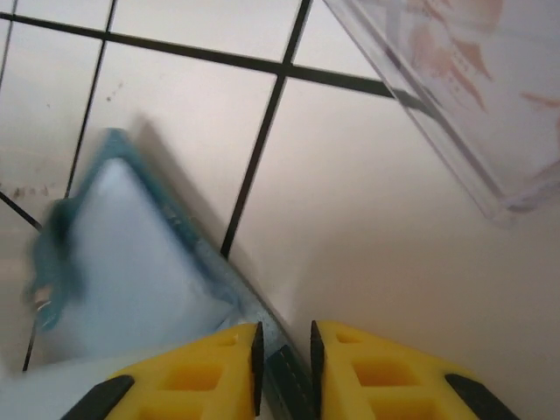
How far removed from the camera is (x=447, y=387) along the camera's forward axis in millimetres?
59

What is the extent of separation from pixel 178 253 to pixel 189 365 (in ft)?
0.166

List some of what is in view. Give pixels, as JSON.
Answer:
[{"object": "clear stand", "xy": [437, 97]}]

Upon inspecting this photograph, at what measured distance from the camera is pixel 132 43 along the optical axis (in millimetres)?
144

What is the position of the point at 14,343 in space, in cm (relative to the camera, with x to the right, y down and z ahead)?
(-14.6, 7.1, 18.8)

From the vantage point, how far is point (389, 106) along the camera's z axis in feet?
0.290

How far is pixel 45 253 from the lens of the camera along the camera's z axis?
0.157 meters

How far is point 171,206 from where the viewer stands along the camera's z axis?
4.86 inches

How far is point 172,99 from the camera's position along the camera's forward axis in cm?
13.0

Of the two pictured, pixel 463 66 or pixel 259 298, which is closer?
pixel 463 66

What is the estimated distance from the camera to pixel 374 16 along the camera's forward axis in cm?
9.1

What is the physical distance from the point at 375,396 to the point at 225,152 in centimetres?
8.5

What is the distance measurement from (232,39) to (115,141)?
65 millimetres

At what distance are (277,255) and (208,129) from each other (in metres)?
0.051

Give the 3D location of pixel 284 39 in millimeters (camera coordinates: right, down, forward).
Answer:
(2, -53, 105)

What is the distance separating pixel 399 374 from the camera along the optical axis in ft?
0.221

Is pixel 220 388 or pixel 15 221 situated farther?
pixel 15 221

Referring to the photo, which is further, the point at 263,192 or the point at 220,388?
the point at 263,192
